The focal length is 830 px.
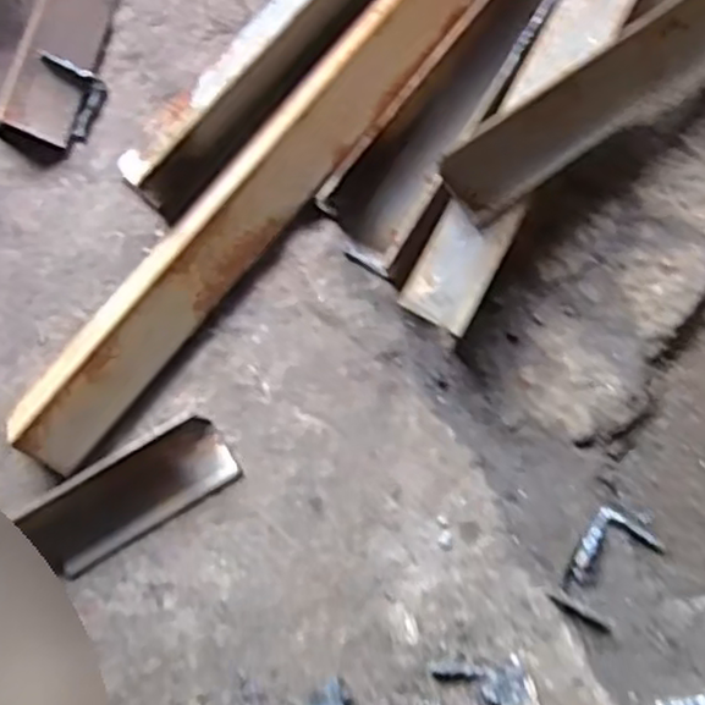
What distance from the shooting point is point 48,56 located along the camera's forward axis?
1.738 feet

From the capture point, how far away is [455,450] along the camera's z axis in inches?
18.95

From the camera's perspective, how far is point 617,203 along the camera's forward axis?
18.95 inches

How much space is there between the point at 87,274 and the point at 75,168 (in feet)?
0.230

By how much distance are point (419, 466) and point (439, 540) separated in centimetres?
4.2

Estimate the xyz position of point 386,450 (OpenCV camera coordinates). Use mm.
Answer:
(22, 54, 489)

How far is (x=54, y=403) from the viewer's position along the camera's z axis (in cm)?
49.4

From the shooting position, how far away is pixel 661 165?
478mm

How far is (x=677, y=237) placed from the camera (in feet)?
1.541

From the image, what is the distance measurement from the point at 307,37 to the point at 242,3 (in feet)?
0.220

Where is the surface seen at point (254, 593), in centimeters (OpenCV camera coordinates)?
(-5.0, 13.0, 49.0)

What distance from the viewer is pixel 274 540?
0.492 metres

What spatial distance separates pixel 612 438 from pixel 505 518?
7.7 cm

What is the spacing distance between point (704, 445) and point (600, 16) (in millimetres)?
259

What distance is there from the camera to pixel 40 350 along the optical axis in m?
0.535

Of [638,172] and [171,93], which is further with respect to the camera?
[171,93]

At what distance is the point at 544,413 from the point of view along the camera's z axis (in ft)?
1.560

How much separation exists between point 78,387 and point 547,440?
26.2 cm

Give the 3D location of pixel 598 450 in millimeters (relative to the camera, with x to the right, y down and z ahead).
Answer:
(143, 56, 473)
